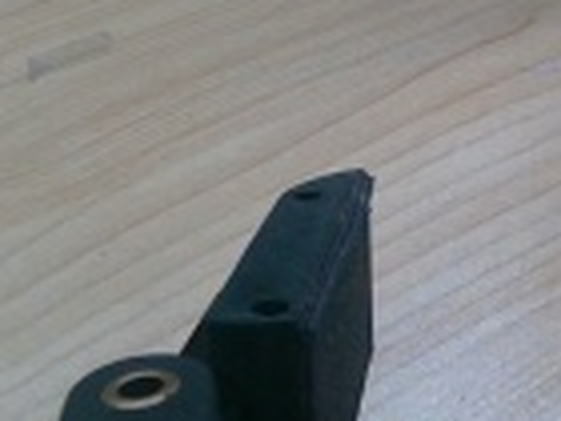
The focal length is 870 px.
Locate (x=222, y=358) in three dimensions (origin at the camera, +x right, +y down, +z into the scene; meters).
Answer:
(-0.004, 0.012, 0.074)

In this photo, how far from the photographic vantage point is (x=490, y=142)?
199mm

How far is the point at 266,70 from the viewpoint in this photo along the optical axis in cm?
22.7

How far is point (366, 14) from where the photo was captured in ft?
0.792

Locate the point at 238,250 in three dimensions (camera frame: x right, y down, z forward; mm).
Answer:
(-8, 8, 183)

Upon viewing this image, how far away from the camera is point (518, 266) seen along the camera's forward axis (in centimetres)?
17.1

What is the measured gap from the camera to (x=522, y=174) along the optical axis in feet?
0.624

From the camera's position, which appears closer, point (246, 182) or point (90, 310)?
point (90, 310)

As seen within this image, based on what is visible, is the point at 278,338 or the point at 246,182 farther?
the point at 246,182

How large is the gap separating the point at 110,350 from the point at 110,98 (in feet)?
0.253

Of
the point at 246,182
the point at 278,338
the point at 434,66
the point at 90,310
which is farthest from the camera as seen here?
the point at 434,66

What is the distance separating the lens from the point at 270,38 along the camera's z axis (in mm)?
238

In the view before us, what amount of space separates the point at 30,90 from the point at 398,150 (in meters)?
0.093

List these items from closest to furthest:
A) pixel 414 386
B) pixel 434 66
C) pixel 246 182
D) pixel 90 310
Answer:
pixel 414 386
pixel 90 310
pixel 246 182
pixel 434 66

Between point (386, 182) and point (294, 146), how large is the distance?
0.025 metres

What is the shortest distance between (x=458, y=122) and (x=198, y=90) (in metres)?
0.065

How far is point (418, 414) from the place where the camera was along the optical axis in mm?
150

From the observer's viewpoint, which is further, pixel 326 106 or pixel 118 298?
pixel 326 106

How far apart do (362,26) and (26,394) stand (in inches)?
5.04

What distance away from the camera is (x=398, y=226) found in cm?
18.3

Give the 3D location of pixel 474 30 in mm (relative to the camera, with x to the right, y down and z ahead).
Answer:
(53, -49, 232)

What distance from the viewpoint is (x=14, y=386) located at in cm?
16.6

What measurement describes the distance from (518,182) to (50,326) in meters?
0.099
